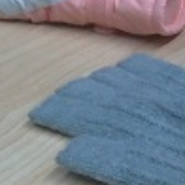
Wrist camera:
- real distance the point at [136, 117] to the point at [53, 34]: 14.7 centimetres
- farthest of the point at [32, 161] and the point at [176, 182]: the point at [32, 161]
- range to the point at [36, 163]: 20.0 centimetres
- real distance the point at [36, 163] to the point at [63, 180]: 1.8 centimetres
- the point at [63, 180] depth estimate: 18.8 centimetres
- camera depth of the point at [136, 117]: 20.9 centimetres
- camera-nearest of the point at [53, 34] and the point at [167, 76]: the point at [167, 76]
